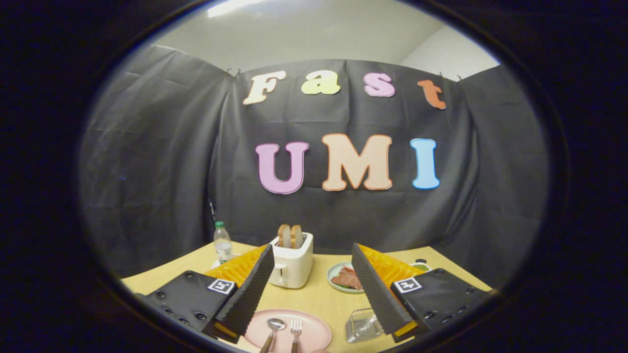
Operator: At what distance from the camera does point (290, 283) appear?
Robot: Around 0.395 m
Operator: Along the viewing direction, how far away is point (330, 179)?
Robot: Around 0.760 m
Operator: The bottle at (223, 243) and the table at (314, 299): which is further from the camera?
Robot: The bottle
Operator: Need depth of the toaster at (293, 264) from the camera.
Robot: Around 0.396 m
